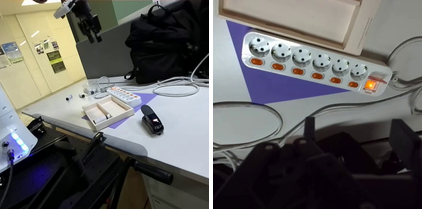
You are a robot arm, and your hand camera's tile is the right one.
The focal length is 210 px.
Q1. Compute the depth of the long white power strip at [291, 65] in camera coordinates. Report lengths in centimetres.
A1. about 43 centimetres

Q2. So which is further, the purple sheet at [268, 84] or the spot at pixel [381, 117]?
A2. the spot at pixel [381, 117]

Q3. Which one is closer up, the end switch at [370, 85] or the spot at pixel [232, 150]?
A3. the end switch at [370, 85]

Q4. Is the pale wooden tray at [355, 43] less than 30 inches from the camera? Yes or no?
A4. yes

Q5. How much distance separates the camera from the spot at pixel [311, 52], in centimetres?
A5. about 43 centimetres

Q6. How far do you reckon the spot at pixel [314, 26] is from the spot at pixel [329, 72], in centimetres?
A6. about 10 centimetres

